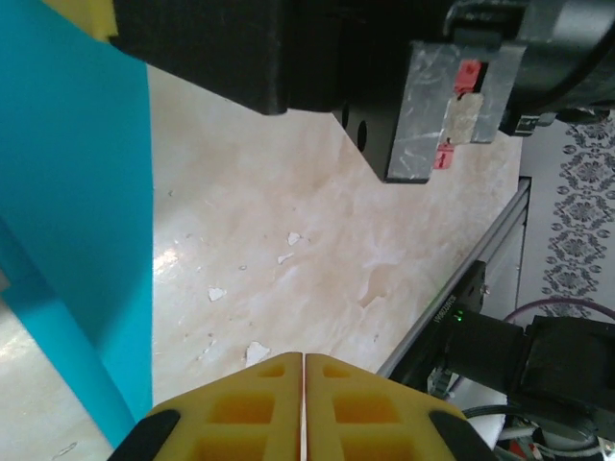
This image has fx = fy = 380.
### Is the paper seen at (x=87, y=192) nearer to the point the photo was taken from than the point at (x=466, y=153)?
Yes

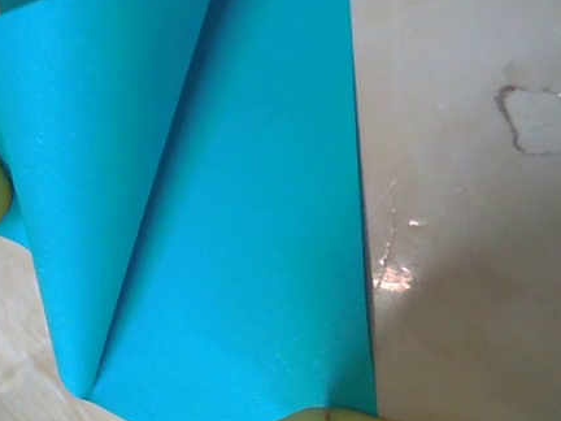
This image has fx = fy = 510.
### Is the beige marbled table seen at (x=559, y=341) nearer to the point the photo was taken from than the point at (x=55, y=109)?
Yes

